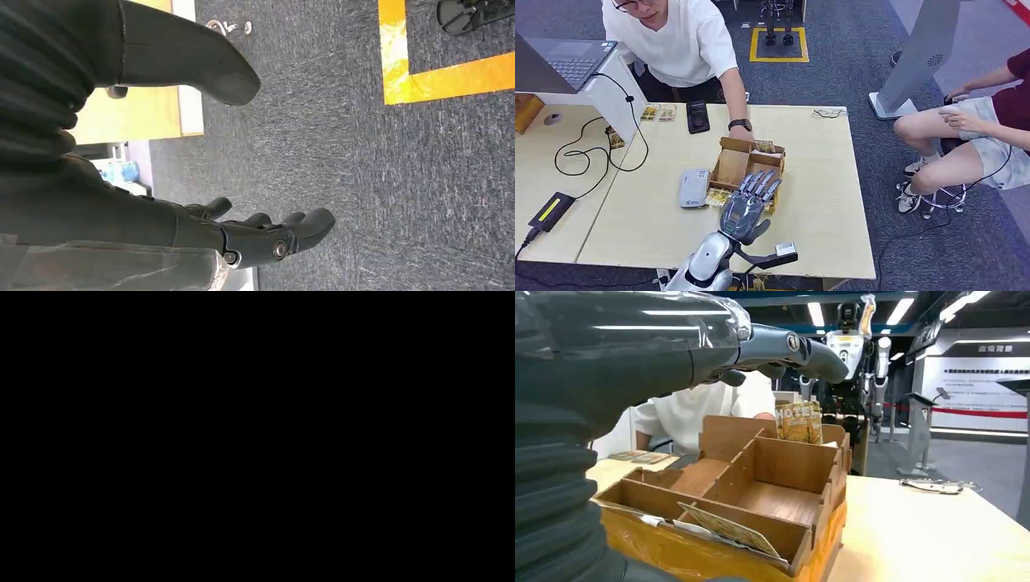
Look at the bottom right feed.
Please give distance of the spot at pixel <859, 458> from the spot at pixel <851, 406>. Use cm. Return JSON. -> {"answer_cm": 60}
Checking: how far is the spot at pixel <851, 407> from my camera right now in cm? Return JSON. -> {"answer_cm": 216}
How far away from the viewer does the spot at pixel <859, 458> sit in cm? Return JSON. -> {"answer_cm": 250}
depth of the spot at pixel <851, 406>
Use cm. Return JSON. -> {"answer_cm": 216}
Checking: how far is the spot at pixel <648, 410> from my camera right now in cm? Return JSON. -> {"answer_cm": 99}
